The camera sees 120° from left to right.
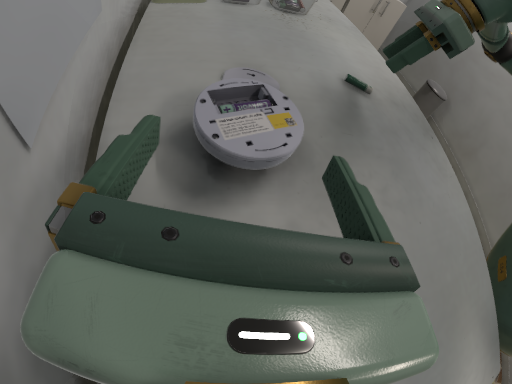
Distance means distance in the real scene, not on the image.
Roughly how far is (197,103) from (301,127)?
0.303ft

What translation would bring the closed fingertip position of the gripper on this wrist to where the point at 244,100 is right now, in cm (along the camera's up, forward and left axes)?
(6.2, 7.8, 0.6)

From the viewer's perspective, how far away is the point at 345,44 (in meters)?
0.438

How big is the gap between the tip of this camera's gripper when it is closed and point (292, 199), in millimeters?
90

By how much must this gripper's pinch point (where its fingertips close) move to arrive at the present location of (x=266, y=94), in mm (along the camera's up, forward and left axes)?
(65, 70, -16)

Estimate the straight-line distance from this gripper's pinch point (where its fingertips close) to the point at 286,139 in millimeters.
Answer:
58

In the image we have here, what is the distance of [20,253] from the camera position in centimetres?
9.1

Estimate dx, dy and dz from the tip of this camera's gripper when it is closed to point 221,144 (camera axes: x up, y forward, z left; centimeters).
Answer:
(0.8, 2.8, 2.0)

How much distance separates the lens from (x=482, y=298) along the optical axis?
9.19 inches

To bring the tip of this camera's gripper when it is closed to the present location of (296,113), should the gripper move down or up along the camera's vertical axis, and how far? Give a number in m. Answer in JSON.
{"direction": "up", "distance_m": 0.045}

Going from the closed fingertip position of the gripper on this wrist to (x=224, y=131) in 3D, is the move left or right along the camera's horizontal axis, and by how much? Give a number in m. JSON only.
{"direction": "left", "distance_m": 0.019}

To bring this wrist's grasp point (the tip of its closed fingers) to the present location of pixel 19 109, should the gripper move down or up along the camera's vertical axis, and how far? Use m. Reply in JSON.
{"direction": "up", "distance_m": 0.021}

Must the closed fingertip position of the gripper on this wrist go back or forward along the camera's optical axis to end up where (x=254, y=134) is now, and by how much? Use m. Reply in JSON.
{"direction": "forward", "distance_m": 0.040}

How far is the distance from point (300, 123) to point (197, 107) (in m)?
0.091

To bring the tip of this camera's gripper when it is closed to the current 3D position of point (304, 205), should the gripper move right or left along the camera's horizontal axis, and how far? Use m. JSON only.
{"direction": "right", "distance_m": 0.051}

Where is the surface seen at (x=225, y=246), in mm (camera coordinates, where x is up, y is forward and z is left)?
(-14, 60, 8)

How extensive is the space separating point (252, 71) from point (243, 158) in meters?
0.174

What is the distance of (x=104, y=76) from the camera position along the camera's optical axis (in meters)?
0.257

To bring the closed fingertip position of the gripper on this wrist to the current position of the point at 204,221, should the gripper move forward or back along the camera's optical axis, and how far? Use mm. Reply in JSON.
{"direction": "back", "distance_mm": 85}

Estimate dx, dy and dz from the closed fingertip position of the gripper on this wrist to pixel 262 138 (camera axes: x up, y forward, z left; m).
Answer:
(0.015, 0.040, -0.011)
